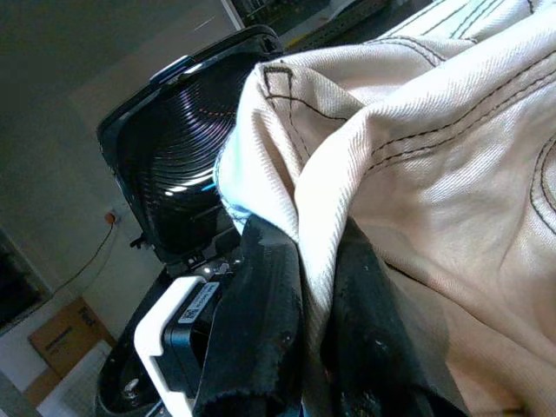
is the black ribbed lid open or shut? It's open, tilted up.
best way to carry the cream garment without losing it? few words Keep a firm pinch on the fold.
Compute the depth of point column 109, row 156 in camera coordinates. Give it in metres. Leave out the unit. 0.741
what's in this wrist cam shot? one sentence A black gripper is pinching a cream garment with dark stitching, with a black ribbed lid standing open behind it and a cardboard box on the floor in the background.
If I'm looking through this camera, how far away is the raised machine lid at column 179, row 182? Give it in metres. Leave out the unit. 0.762
What distance separates point column 393, row 201 from the camera? Give it in metres. Leave out the unit. 0.102
